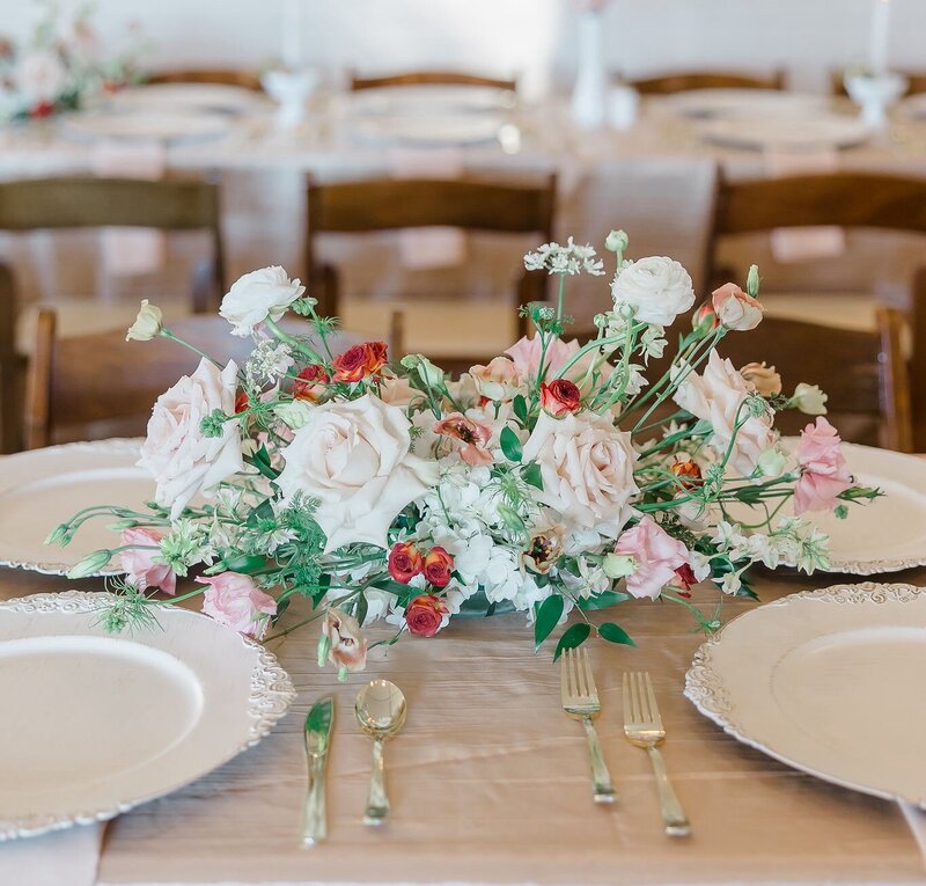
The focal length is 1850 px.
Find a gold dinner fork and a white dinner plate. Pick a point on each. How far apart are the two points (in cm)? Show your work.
Gold dinner fork: at (651, 740), depth ≈ 130.5 cm
White dinner plate: at (786, 132), depth ≈ 330.7 cm
Offset across the image ≈ 88.3 cm
Depth offset = 330.7 - 130.5 = 200.2 cm
Distance = √(offset across the image² + depth offset²) = √(88.3² + 200.2²) = 218.8 cm
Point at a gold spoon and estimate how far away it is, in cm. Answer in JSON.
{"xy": [380, 727], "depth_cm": 132.0}
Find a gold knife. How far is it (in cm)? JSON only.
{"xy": [317, 769], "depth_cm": 126.5}
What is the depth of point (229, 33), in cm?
450.9
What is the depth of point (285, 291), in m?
1.369
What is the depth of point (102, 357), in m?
2.068
